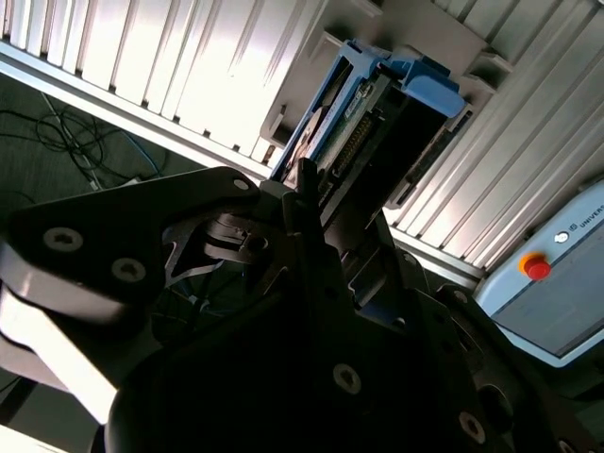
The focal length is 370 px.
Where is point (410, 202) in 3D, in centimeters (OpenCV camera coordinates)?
(14.8, -3.0, 50.5)

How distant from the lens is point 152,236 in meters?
0.080

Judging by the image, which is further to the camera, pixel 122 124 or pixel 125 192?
pixel 122 124

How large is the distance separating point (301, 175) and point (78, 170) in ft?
4.940

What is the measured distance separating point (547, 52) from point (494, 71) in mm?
80

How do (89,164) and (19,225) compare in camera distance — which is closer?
(19,225)

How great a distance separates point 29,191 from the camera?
1.414m

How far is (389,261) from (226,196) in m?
0.057

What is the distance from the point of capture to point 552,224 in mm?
479

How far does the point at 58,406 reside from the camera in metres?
0.993

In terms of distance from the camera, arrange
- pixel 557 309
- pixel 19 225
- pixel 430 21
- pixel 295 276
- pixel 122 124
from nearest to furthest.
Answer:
1. pixel 19 225
2. pixel 295 276
3. pixel 430 21
4. pixel 122 124
5. pixel 557 309

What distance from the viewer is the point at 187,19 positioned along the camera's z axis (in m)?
0.402

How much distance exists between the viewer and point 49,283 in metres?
0.064

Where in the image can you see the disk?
[377, 112]

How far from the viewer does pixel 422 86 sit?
11.2cm

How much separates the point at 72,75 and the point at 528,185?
1.913ft

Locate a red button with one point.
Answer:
[537, 267]

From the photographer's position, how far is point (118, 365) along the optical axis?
6.5cm

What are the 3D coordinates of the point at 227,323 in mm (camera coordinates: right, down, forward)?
(-15, 20, 76)
